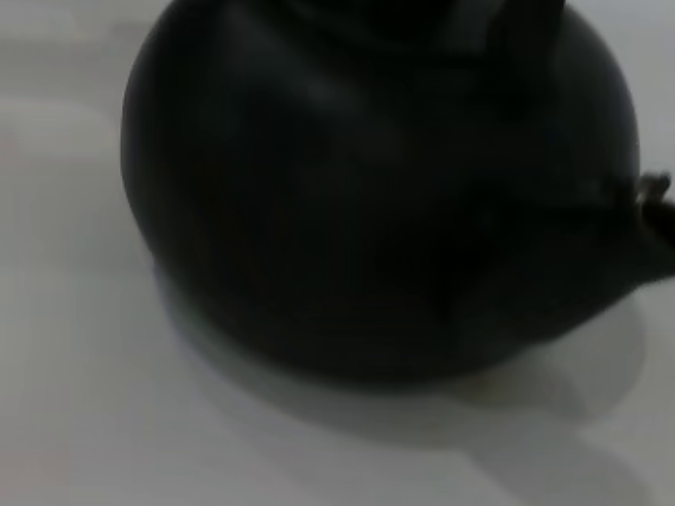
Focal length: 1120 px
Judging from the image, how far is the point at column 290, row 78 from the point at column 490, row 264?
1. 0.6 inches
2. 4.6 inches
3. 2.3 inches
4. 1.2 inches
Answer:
3
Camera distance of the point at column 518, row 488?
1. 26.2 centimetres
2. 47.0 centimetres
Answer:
1
